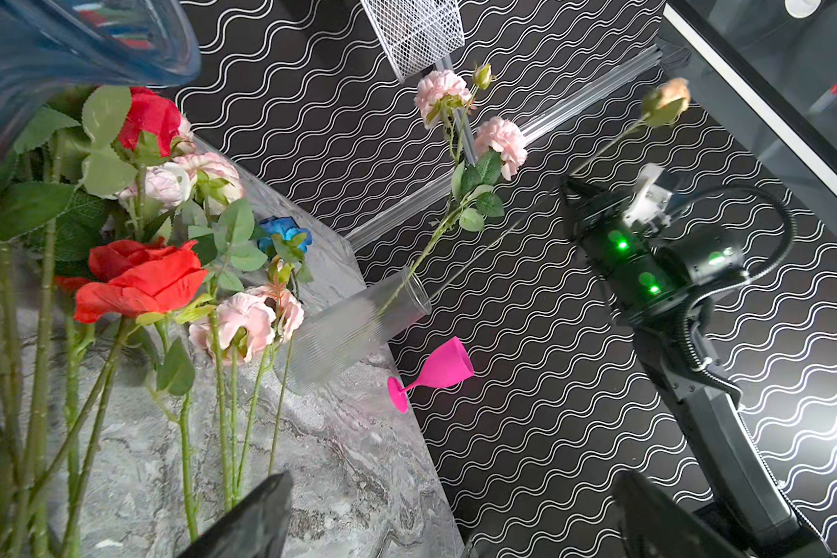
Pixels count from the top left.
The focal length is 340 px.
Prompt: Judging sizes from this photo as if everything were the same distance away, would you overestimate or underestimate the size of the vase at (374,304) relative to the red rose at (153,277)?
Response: underestimate

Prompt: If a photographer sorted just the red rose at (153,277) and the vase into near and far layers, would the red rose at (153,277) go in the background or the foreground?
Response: the foreground

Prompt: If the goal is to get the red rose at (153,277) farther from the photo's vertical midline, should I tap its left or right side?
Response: right

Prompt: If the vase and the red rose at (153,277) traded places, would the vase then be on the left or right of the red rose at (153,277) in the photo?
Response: left

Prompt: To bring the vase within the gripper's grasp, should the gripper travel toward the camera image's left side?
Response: yes

